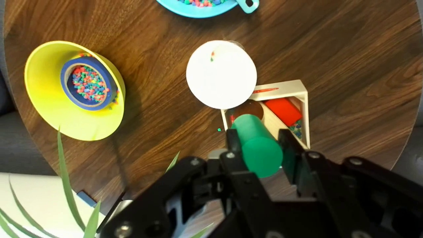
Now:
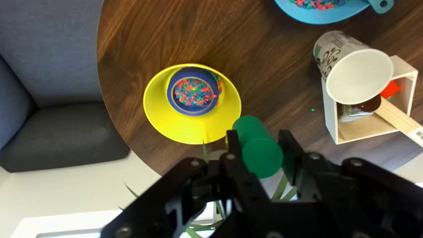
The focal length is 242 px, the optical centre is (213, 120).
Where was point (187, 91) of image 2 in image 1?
[86, 82]
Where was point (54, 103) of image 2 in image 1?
hidden
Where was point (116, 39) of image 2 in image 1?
[21, 15]
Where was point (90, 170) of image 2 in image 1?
[42, 182]
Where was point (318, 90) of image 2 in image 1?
hidden
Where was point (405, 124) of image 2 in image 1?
hidden
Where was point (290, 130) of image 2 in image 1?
[199, 151]
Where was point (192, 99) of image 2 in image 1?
[91, 93]
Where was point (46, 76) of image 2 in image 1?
hidden
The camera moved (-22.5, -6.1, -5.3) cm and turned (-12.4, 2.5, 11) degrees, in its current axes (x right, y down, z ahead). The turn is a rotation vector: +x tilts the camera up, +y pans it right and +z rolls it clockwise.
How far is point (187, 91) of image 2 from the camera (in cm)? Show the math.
Match in image 1: (86, 82)
Lens distortion: small
Corrected for the turn = (86, 82) rotated by (12.4, -2.5, -11) degrees = (55, 53)
Shift in x = 55 - 187 = -132 px
Pixels from centre = 55 - 213 = -158 px
Depth = (focal length · move right - pixels from centre · move ahead) / shift = (242 · (-22.5) - (-158) · (-5.3)) / (-132) = (-5445 - 837.4) / (-132) = -6282.4 / (-132) = 47.6 cm
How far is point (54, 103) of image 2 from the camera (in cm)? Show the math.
Match in image 1: hidden, so can't triangulate
Depth by eye ≈ 130.2 cm
